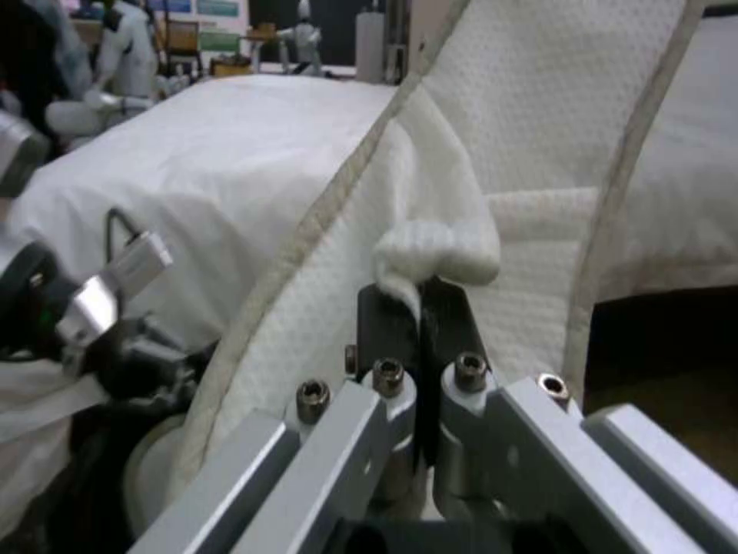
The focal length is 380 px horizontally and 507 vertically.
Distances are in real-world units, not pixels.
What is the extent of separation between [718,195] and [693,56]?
2.536ft

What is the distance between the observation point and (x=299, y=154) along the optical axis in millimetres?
576

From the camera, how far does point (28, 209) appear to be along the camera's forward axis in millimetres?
449

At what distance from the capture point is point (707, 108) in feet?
3.140

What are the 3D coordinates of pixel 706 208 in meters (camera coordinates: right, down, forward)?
(0.656, -0.103, 0.730)

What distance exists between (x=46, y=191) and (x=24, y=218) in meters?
0.034

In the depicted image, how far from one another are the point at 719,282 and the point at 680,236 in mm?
159

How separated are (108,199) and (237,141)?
8.35 inches

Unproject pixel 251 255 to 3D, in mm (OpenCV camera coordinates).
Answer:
(-168, -25, 526)

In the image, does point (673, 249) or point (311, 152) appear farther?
point (673, 249)

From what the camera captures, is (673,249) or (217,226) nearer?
(217,226)

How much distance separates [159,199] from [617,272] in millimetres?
774

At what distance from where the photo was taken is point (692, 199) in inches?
28.31

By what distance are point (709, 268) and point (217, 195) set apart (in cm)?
94.9

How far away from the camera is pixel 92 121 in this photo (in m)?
2.161

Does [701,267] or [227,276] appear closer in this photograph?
[227,276]

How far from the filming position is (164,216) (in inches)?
19.03

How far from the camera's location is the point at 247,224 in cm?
52.1

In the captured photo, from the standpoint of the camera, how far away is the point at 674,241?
0.721 metres

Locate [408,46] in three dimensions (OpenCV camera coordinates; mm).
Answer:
(402, -1871, 4017)

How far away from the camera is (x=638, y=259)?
0.707 meters
